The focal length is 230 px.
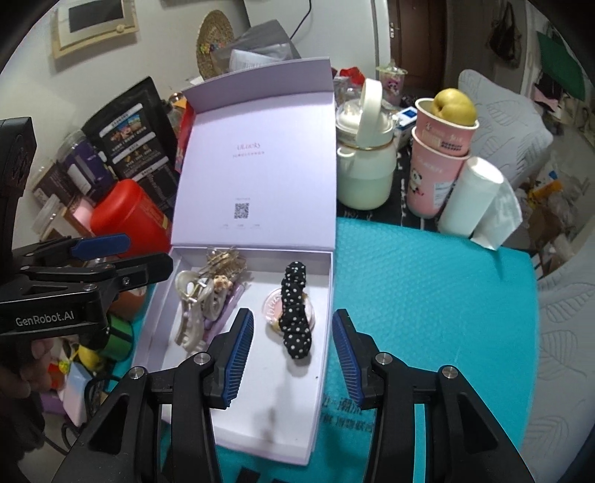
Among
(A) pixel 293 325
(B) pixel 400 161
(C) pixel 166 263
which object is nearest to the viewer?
(C) pixel 166 263

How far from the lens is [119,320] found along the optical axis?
27.2 centimetres

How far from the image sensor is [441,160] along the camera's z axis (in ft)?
0.728

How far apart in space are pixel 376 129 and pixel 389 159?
5.7cm

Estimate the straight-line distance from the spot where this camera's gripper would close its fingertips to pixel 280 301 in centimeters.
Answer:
12.0

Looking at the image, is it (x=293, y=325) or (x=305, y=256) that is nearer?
(x=293, y=325)

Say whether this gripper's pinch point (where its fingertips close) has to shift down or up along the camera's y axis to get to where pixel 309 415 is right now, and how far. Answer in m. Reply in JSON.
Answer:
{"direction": "down", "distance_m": 0.140}

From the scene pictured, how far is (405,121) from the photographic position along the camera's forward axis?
378mm

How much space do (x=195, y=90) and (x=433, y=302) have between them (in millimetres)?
447

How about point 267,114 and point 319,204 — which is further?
point 267,114

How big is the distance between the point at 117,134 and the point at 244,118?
0.207 meters

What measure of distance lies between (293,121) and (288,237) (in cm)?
15.4

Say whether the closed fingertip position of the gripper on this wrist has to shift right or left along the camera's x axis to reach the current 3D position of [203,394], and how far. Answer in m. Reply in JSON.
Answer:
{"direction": "left", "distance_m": 0.029}

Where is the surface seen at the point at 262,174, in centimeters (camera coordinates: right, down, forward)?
(-3.7, -9.6, 26.7)

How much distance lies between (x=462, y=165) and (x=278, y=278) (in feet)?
0.953

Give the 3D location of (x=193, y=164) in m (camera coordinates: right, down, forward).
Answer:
(-0.146, -0.129, 0.294)

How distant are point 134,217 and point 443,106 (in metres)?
0.409

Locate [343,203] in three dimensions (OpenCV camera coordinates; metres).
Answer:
(0.079, -0.078, 0.349)

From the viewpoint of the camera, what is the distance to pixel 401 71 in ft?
1.447

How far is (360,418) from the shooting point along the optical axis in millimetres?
194

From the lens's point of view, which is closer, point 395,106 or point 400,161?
point 400,161

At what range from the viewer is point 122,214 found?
23.8 centimetres

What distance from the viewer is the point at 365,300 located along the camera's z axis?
266 millimetres

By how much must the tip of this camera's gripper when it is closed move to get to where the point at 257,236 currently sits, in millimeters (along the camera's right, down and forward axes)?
(-42, -57, 134)

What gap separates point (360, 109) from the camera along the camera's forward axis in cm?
24.0

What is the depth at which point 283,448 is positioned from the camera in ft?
0.591

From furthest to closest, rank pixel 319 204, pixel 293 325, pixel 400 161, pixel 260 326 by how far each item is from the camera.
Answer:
pixel 400 161 > pixel 260 326 > pixel 319 204 > pixel 293 325
